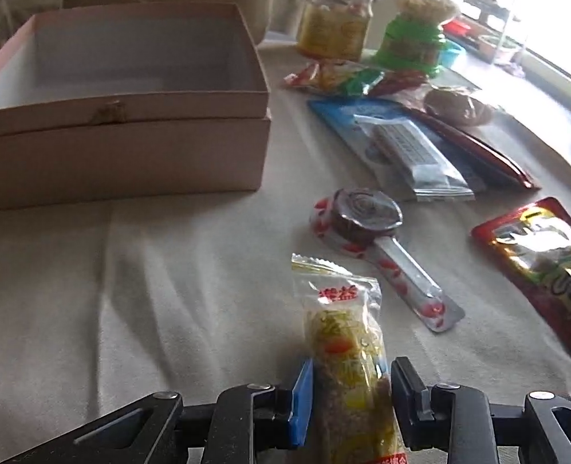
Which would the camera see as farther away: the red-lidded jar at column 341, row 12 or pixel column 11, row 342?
the red-lidded jar at column 341, row 12
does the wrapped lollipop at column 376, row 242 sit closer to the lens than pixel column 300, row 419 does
no
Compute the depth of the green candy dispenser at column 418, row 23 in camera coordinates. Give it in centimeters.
46.9 cm
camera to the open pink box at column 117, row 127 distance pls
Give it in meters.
0.219 m
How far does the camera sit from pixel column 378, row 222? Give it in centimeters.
24.4 cm
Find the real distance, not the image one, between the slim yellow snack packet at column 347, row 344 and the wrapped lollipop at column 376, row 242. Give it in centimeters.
10.8 cm
